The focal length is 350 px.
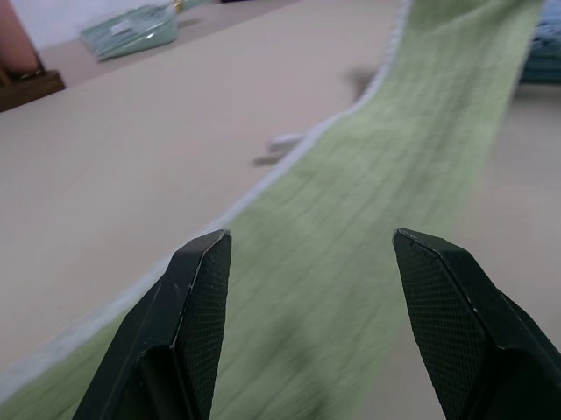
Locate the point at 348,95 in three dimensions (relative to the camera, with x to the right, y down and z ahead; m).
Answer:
(0.058, -0.098, 0.294)

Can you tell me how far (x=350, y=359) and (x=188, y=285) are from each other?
0.275 feet

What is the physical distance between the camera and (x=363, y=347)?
130mm

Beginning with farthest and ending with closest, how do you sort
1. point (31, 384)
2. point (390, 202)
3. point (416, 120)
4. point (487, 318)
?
point (416, 120), point (390, 202), point (31, 384), point (487, 318)

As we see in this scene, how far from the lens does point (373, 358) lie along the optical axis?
4.98 inches

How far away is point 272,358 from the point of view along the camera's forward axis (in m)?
0.131

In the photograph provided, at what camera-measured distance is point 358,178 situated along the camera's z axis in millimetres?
209

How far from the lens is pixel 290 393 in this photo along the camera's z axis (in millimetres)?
121

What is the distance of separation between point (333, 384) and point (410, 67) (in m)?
0.261

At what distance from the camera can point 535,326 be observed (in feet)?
0.201

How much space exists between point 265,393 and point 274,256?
6.3 centimetres

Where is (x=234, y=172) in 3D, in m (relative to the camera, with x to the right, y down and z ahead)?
(-0.029, -0.025, 0.224)

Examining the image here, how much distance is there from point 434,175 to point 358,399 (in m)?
0.141

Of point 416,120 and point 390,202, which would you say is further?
point 416,120

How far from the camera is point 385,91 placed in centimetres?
27.8

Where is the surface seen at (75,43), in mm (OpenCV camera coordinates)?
(-311, -257, 523)

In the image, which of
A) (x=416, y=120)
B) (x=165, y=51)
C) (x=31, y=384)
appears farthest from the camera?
(x=165, y=51)

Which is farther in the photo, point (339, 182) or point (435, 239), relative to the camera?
point (339, 182)

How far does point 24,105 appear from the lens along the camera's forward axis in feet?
1.164

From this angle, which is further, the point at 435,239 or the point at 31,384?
the point at 31,384

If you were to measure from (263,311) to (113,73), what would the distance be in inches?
15.10

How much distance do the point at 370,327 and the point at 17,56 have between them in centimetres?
42.9

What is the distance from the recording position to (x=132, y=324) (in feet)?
0.208
